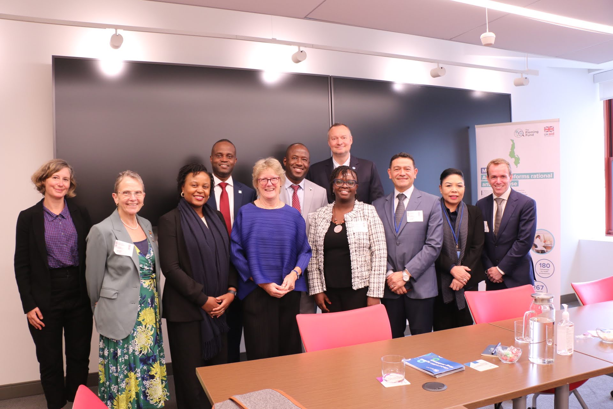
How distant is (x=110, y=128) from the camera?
3.80m

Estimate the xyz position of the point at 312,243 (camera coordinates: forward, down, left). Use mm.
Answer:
(3316, 290, -44)

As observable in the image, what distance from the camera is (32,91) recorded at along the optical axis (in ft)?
12.4

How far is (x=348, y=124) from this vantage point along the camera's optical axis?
15.4ft

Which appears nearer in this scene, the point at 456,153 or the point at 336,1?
the point at 336,1

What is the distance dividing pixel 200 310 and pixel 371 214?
1371 mm

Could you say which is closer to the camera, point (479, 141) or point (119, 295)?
point (119, 295)

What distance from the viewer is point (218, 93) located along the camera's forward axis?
4152mm

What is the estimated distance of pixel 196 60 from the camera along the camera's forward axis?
430cm

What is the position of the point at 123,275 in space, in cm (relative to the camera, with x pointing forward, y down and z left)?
(282, 45, 116)

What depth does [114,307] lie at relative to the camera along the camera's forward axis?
9.15 ft

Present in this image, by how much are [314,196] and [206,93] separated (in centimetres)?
143

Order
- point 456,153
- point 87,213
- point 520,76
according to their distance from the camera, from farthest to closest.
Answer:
point 520,76 > point 456,153 > point 87,213

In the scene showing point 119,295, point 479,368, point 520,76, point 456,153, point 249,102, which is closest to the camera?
point 479,368

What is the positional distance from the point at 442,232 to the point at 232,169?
1.86 m

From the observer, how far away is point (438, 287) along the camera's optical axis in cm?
349

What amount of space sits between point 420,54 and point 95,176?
156 inches

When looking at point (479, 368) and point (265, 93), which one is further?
point (265, 93)

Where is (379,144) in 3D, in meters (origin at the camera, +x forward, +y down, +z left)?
(4.82, -0.65, -0.79)

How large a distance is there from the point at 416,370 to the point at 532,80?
18.7ft

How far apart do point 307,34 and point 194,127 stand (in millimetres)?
1746

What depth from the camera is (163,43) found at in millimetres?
4184

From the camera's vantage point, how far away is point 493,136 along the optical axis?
211 inches
